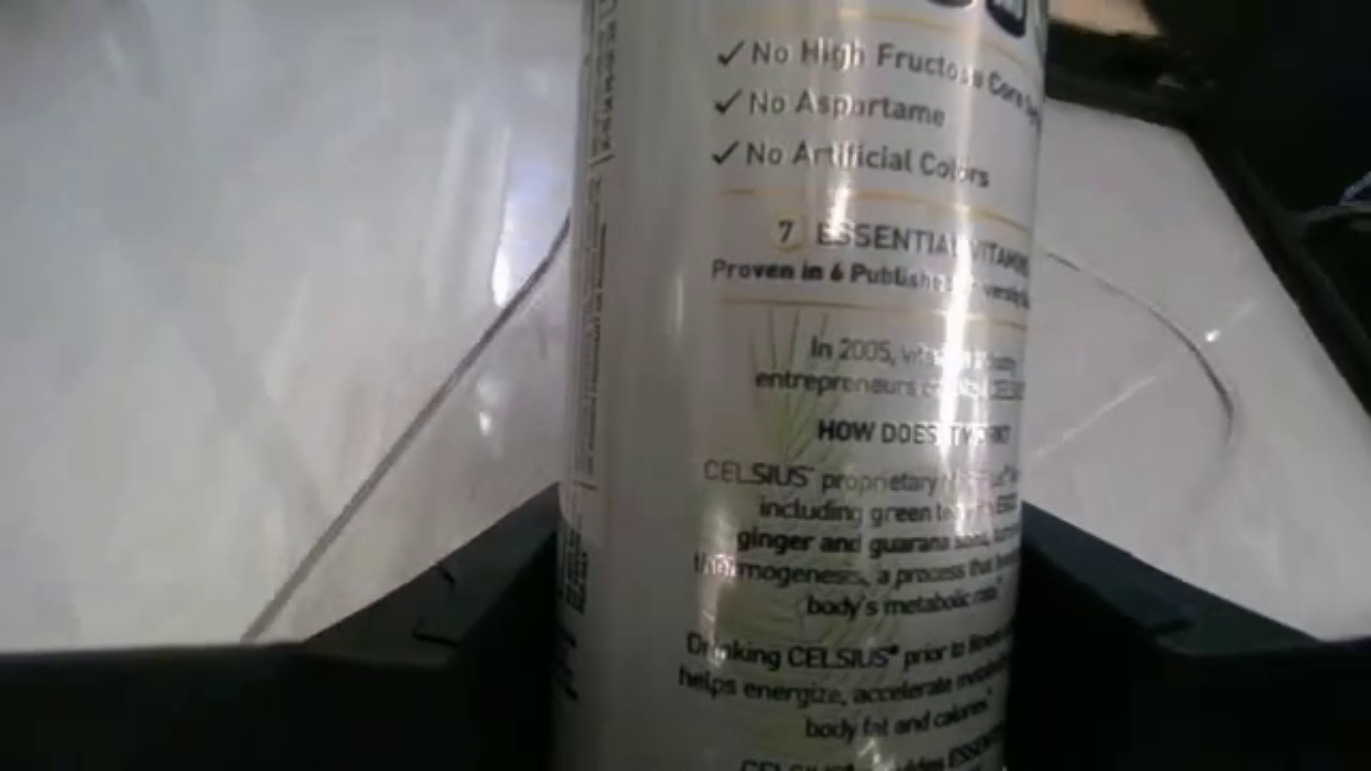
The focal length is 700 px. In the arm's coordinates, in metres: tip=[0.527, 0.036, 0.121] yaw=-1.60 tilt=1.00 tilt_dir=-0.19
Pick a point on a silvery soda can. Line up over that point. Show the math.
Silvery soda can: pixel (815, 386)
Going straight down, the gripper lands at: (765, 504)
Error right in the picture: about -0.012 m (measured parallel to the ground, though from here the point appears right of the landing spot)
Error up in the picture: about -0.012 m (measured parallel to the ground, though from here the point appears above the landing spot)
Picture right, in the arm's axes = (cos(yaw), sin(yaw)) = (cos(-1.60), sin(-1.60)) = (-0.029, -1.000)
Picture up, in the arm's axes = (-sin(yaw), cos(yaw)) = (1.000, -0.029)
Move = error right * picture right + error up * picture up = -0.012 * (-0.029, -1.000) + (-0.012) * (1.000, -0.029) = (-0.012, 0.012) m
Target = tip + move = (0.527, 0.036) + (-0.012, 0.012) = (0.515, 0.048) m
Length of the move = sqrt((-0.012)^2 + 0.012^2) = 0.017 m
Lined up to begin with (within 0.02 m)? 0.017 < 0.02, so yes
